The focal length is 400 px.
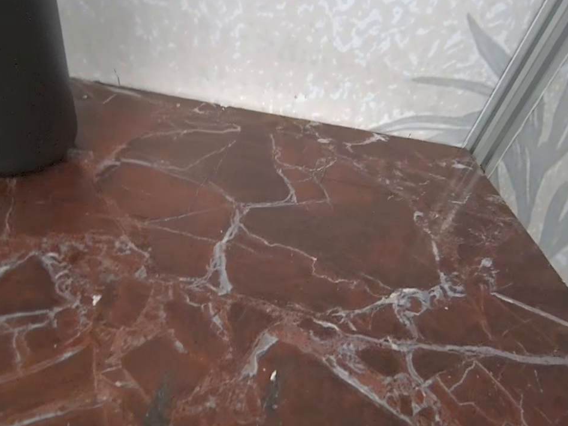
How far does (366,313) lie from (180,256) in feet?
0.400

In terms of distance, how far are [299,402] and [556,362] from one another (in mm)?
180

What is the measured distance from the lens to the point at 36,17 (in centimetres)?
24.1

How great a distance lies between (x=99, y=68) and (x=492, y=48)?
41.4 cm

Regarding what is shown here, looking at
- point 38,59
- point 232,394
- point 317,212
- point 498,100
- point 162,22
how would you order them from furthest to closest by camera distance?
point 498,100
point 162,22
point 317,212
point 38,59
point 232,394

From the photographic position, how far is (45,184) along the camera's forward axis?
271mm

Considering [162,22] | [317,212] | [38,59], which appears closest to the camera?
[38,59]

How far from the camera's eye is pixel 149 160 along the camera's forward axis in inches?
12.40

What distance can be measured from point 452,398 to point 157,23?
1.290ft

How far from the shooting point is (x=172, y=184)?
30.0 centimetres

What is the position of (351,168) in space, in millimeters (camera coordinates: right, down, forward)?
(61, -37, 380)

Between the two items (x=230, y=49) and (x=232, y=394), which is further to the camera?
(x=230, y=49)

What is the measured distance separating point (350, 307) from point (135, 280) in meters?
0.131

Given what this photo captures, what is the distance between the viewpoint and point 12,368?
0.573ft

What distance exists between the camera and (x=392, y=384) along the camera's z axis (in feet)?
0.714

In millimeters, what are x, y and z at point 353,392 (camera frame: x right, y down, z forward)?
(36, 90, 208)

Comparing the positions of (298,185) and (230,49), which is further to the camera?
(230,49)

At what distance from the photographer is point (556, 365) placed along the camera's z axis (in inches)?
10.15

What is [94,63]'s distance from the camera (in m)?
0.420

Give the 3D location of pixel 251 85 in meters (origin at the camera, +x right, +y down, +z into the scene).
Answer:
(-0.036, -0.127, 0.453)

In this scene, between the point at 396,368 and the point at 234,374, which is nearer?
the point at 234,374

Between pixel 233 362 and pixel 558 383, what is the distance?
20.1cm

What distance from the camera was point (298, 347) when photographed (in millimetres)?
221
